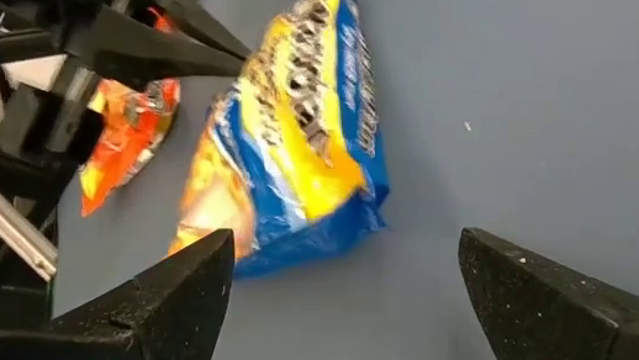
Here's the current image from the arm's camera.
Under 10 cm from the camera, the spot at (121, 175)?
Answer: No
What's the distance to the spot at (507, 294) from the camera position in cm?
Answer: It's about 8.5 cm away.
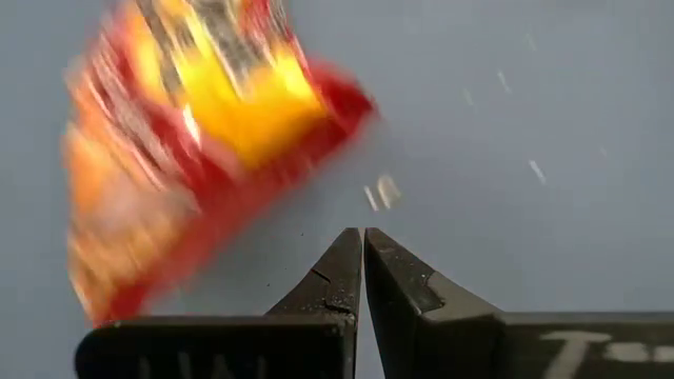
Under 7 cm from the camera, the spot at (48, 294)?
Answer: No
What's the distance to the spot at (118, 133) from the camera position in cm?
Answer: It's about 12.2 cm away.
